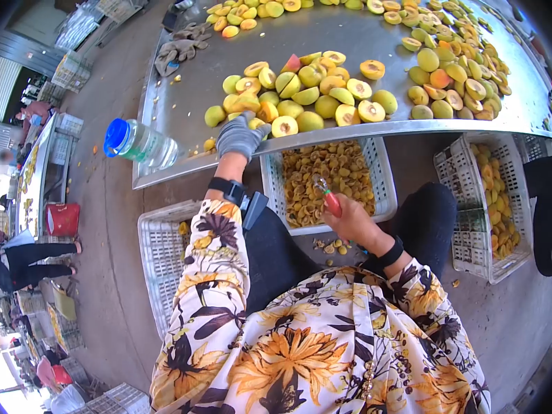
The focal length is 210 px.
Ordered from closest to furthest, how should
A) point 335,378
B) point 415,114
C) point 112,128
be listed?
point 335,378 → point 112,128 → point 415,114

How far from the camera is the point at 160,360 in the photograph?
16.1 centimetres

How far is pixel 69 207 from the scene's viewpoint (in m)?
1.050

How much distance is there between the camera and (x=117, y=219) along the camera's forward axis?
1.070 meters

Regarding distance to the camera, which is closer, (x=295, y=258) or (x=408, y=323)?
(x=408, y=323)

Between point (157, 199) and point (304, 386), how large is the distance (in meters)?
1.123

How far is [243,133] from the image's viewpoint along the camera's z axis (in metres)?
0.357

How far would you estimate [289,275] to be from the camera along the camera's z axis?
1.454 feet

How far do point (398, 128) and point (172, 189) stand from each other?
1.000m

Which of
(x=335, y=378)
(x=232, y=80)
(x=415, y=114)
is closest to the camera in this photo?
(x=335, y=378)

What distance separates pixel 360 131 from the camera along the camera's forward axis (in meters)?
0.376

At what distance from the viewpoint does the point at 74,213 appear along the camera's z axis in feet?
3.604

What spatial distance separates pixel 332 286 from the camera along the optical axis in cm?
34.7

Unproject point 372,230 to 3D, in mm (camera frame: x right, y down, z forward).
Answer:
(159, 37, 323)

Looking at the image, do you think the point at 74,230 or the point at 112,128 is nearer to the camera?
the point at 112,128

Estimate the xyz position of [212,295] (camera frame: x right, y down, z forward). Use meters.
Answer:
(-0.080, 0.112, 0.245)

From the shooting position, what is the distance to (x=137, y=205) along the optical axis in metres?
1.050

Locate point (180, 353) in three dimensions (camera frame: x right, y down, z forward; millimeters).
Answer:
(-97, 153, 166)

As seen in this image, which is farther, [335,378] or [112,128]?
[112,128]

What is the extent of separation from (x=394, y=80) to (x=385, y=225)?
15.85 inches

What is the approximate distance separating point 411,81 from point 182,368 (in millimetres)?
724

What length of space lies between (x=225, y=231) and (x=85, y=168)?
1803mm

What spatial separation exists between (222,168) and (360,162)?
0.547 m
